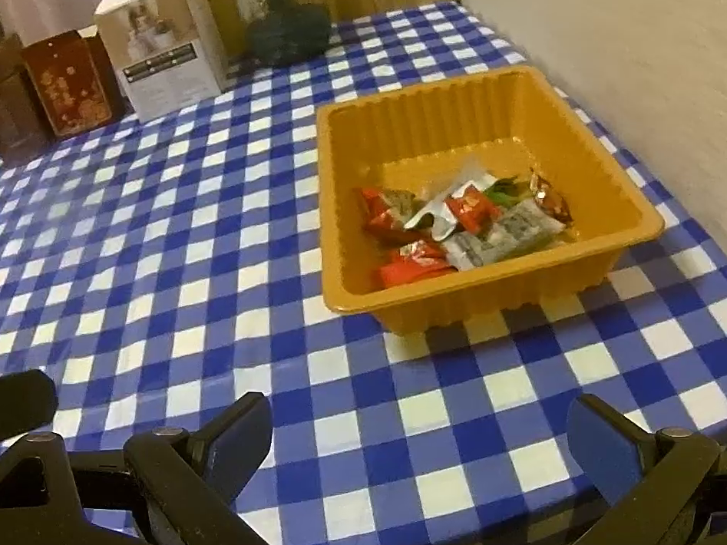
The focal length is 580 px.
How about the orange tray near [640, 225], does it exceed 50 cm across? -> No
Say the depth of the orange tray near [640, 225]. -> 34.3 cm
